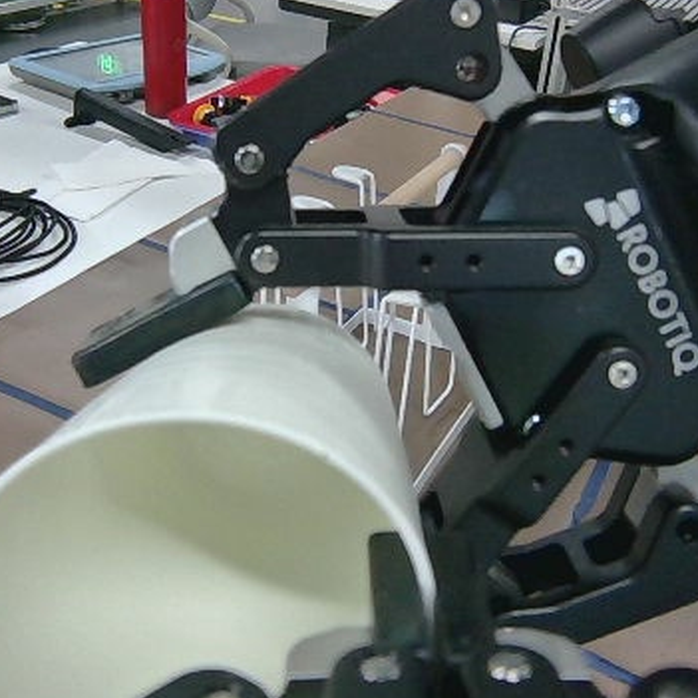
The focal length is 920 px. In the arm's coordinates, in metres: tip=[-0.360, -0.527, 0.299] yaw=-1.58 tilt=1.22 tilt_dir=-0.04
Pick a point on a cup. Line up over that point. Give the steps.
Cup: pixel (183, 529)
Spot straight below the gripper: below the picture
Error right in the picture ≈ -0.051 m
Error up in the picture ≈ 0.043 m
Picture right, in the arm's axes = (cos(yaw), sin(yaw)) = (cos(-1.58), sin(-1.58)) = (-0.009, -1.000)
Picture up, in the arm's axes = (-sin(yaw), cos(yaw)) = (1.000, -0.009)
Move = error right × picture right + error up × picture up = -0.051 × (-0.009, -1.000) + 0.043 × (1.000, -0.009) = (0.043, 0.051) m
Target = tip + move = (-0.360, -0.527) + (0.043, 0.051) = (-0.317, -0.476) m
Length of the move = √(0.043² + 0.051²) = 0.067 m
Lined up already (within 0.02 m)? 0.067 ≥ 0.02, so no
